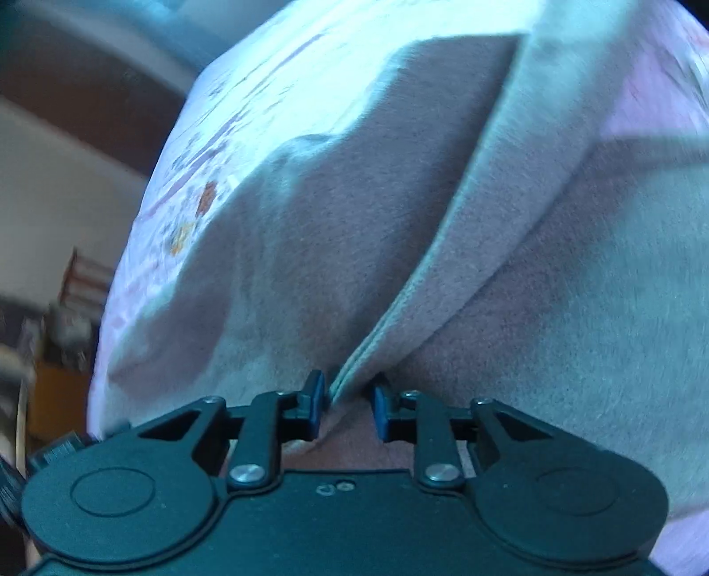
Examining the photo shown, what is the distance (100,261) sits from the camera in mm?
1734

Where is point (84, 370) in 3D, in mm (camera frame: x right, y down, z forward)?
(-1430, 373, 1340)

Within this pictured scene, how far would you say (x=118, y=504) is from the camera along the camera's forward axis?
0.04 m

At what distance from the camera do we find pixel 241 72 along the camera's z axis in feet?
2.21

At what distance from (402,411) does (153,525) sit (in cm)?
7.5

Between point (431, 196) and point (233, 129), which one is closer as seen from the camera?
point (431, 196)

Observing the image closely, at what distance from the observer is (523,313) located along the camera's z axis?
0.400 ft

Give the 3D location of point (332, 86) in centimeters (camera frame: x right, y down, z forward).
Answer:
(-1.8, -24.7, 32.0)

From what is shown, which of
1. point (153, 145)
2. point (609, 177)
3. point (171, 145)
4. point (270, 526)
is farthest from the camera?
point (153, 145)

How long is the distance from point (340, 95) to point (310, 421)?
331 millimetres

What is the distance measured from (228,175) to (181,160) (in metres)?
0.35

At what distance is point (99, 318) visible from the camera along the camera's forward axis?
1.65 meters

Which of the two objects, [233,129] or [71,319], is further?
[71,319]

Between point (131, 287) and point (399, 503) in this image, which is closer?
point (399, 503)

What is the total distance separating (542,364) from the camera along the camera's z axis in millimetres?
111

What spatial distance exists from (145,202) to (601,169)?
943 millimetres

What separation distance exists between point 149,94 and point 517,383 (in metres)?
2.22

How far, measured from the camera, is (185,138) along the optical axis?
2.379ft

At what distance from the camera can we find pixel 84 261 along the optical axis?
1.63 meters

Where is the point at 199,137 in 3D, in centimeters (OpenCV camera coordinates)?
(-34.2, -37.9, 63.5)

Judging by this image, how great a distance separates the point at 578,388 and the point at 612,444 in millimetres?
30

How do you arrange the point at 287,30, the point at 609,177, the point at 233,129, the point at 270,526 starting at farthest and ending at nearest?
the point at 287,30
the point at 233,129
the point at 609,177
the point at 270,526

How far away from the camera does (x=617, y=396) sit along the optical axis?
95 millimetres
